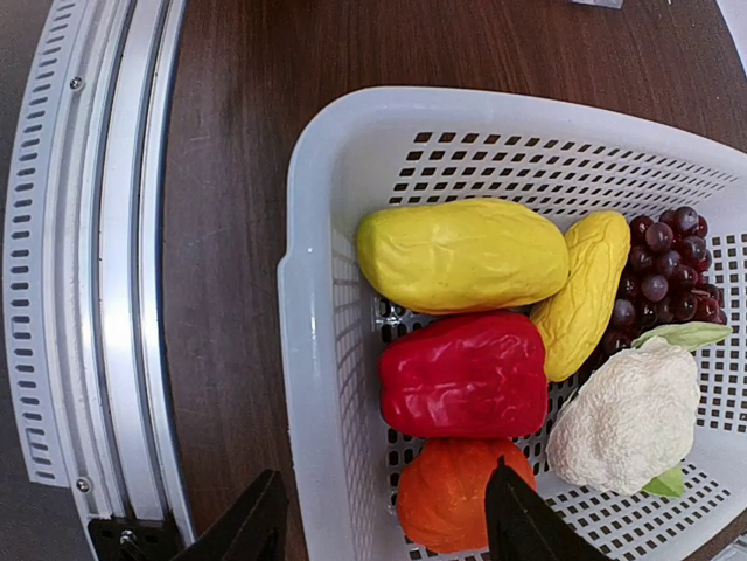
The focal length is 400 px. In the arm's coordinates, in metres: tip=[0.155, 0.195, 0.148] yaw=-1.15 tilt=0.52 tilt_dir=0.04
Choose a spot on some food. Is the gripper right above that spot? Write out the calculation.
Food: pixel (465, 374)
Going straight down, the gripper lands at: (353, 424)
Error right in the picture ≈ 0.054 m
Error up in the picture ≈ 0.015 m
Picture right, in the arm's axes = (cos(yaw), sin(yaw)) = (cos(-1.15), sin(-1.15)) = (0.408, -0.913)
Picture up, in the arm's axes = (-sin(yaw), cos(yaw)) = (0.913, 0.408)
Move = error right × picture right + error up × picture up = 0.054 × (0.408, -0.913) + 0.015 × (0.913, 0.408) = (0.036, -0.043) m
New position = tip + move = (0.155, 0.195) + (0.036, -0.043) = (0.191, 0.152) m
Length of the move = √(0.036² + (-0.043)²) = 0.056 m
Lined up (within 0.02 m)? 0.056 ≥ 0.02, so no
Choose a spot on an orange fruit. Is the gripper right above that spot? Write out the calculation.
Orange fruit: pixel (449, 497)
Going straight down, the gripper lands at: (353, 424)
Error right in the picture ≈ 0.045 m
Error up in the picture ≈ -0.046 m
Picture right, in the arm's axes = (cos(yaw), sin(yaw)) = (cos(-1.15), sin(-1.15)) = (0.408, -0.913)
Picture up, in the arm's axes = (-sin(yaw), cos(yaw)) = (0.913, 0.408)
Move = error right × picture right + error up × picture up = 0.045 × (0.408, -0.913) + (-0.046) × (0.913, 0.408) = (-0.024, -0.060) m
New position = tip + move = (0.155, 0.195) + (-0.024, -0.060) = (0.131, 0.135) m
Length of the move = √((-0.024)² + (-0.060)²) = 0.065 m
Lined up (within 0.02 m)? 0.065 ≥ 0.02, so no
